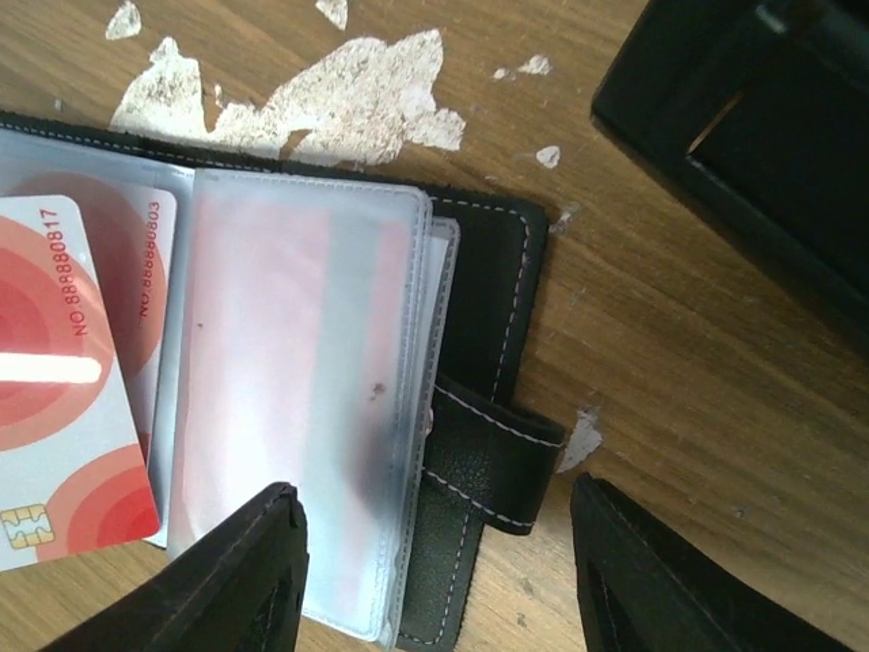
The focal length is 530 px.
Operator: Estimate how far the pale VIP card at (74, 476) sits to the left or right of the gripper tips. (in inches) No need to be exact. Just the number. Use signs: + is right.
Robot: -3
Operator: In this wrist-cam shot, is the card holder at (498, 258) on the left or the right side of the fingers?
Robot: right
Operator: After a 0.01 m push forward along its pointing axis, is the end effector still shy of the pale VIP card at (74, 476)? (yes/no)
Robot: yes
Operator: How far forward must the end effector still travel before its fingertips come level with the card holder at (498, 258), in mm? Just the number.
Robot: 30
